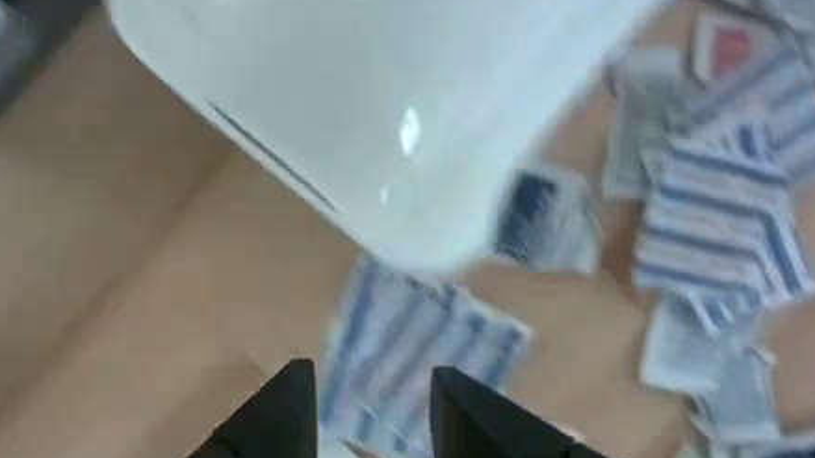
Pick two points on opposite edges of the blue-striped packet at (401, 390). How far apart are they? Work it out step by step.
Physical size ≈ 8.7 cm
Opposite edges: (371, 451), (454, 285)
Size in the image = √((454 − 371)² + (451 − 285)²) = 186 px
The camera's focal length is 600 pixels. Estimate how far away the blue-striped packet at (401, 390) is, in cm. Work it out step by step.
Distance from the camera = focal length × physical size / size in the image = 600 × 8.7 / 186 = 28.1 cm
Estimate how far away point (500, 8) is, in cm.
24.7
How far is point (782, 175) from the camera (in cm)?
26.1
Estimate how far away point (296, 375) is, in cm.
10.1
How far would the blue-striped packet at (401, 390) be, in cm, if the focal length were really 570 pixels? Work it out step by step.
Distance from the camera = focal length × physical size / size in the image = 570 × 8.7 / 186 = 26.7 cm
